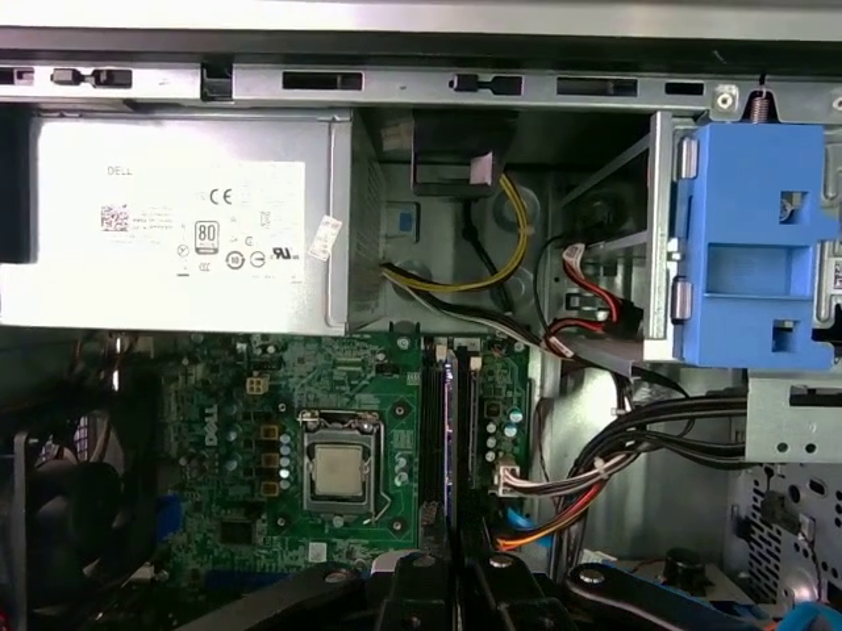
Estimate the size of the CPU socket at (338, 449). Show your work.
Real size ≈ 6.4 cm
Edges: (337, 513), (340, 412)
Size in the image = √((340 − 337)² + (513 − 412)²) = 101 px
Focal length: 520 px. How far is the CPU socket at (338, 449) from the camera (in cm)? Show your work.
Distance = focal length × real size / size in the image = 520 × 6.4 / 101 = 33.0 cm
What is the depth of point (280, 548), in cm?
33.7
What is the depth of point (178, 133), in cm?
18.4
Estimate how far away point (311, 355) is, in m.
0.331
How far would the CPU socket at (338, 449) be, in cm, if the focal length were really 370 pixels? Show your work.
Distance = focal length × real size / size in the image = 370 × 6.4 / 101 = 23.4 cm
